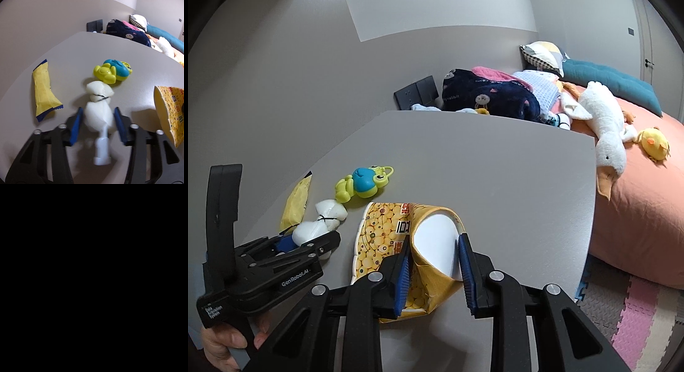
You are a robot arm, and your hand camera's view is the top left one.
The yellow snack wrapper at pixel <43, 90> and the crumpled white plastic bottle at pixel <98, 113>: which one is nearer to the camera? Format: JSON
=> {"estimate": "crumpled white plastic bottle"}
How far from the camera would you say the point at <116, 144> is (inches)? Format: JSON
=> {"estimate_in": 4}
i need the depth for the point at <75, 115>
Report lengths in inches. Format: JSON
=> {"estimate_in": 4}
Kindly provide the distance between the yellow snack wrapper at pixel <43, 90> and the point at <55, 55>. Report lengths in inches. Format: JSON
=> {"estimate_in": 6}
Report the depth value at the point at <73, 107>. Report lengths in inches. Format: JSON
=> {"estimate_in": 5}
